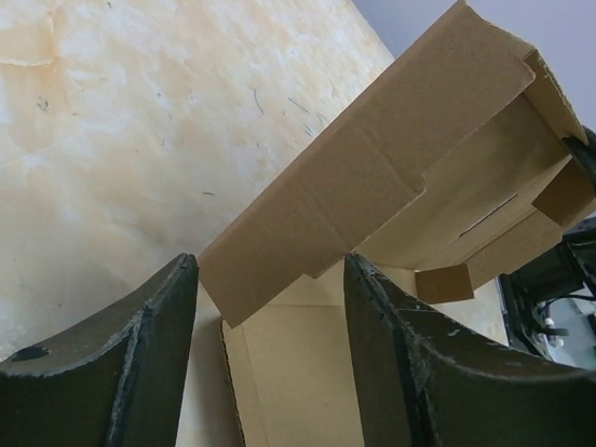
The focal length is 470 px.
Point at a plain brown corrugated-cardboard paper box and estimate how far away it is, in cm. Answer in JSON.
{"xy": [444, 199], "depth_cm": 26.7}
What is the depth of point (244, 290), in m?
0.155
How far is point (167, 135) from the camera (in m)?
0.224
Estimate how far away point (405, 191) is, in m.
0.136
